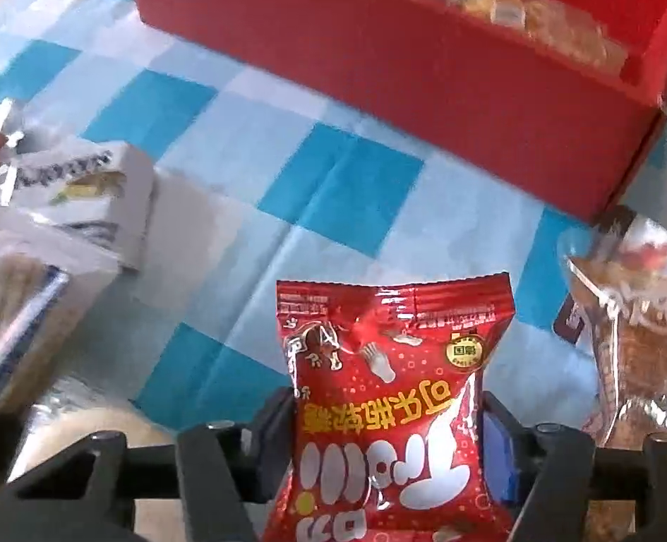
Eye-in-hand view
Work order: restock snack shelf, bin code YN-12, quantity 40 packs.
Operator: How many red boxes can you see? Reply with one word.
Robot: One
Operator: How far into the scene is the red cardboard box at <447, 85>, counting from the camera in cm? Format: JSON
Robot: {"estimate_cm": 20}
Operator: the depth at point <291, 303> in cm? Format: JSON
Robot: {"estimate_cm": 15}
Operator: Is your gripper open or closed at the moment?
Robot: Open, around a red bag
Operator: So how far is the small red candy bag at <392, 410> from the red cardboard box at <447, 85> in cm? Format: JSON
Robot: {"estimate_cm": 13}
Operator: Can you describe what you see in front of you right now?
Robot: I see a checked blue and white tablecloth with a shiny red candy bag between my gripper's fingers, a red box at the top, and other packaged items on both sides.
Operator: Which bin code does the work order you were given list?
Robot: YN-12
